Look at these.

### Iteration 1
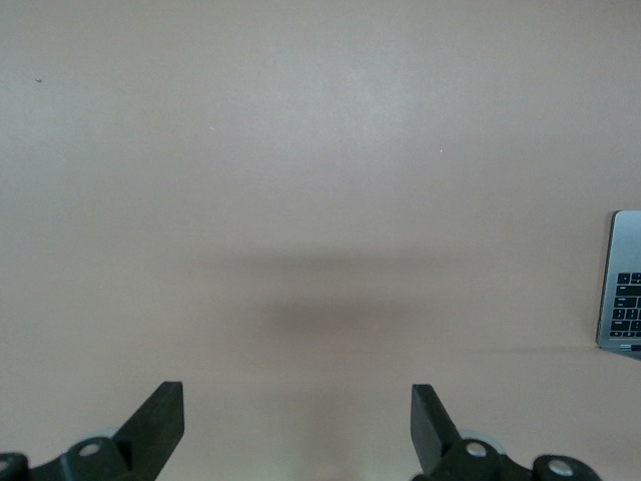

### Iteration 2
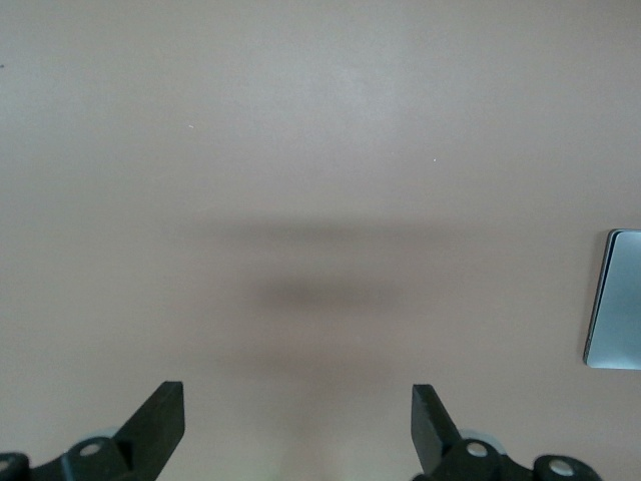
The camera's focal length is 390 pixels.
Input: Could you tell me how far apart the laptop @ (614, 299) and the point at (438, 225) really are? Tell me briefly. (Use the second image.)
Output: The laptop @ (614, 299) and the point at (438, 225) are 27.8 centimeters apart.
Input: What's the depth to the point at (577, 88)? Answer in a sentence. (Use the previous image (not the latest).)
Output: The estimated depth of the point at (577, 88) from the camera is 52.5 centimeters.
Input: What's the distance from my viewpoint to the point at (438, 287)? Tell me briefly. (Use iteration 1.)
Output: The point at (438, 287) sits 58.5 centimeters from the camera.
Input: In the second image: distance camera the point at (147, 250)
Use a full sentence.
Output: The camera's distance to the point at (147, 250) comes out to 56.0 centimeters.
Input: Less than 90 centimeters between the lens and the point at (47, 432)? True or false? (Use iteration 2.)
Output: True.
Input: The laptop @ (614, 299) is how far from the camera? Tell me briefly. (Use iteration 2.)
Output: The laptop @ (614, 299) lies at roughly 55.0 centimeters from the camera.
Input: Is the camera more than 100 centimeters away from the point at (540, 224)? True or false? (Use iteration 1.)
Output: False.
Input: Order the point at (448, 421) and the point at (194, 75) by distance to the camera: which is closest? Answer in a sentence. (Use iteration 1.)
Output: When the point at (448, 421) and the point at (194, 75) are compared by distance to the camera, the closer is the point at (448, 421).
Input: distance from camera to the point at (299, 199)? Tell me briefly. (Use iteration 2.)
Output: The depth of the point at (299, 199) is 53.6 centimeters.
